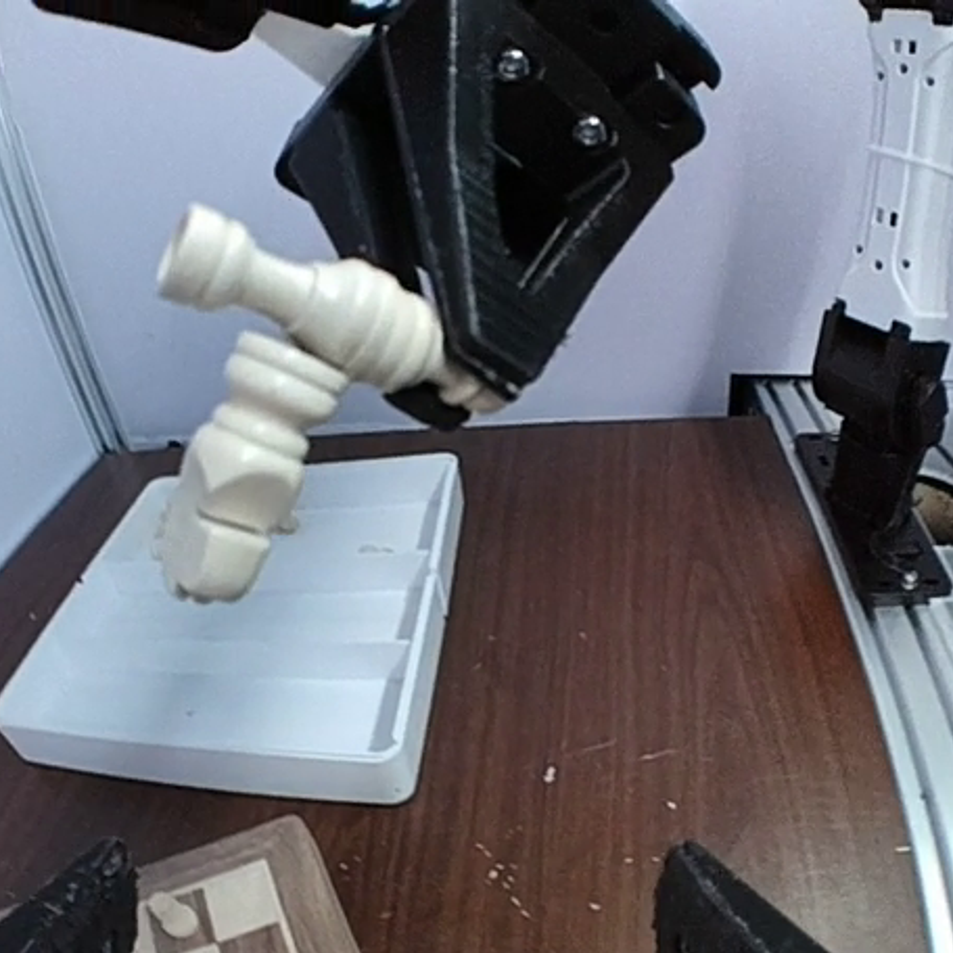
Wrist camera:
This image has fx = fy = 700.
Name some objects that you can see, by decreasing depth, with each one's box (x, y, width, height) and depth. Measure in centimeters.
white chess piece: [148, 892, 51, 46]; 27.1 cm
white chess piece: [159, 205, 345, 207]; 9.0 cm
white chess piece: [155, 332, 194, 268]; 8.9 cm

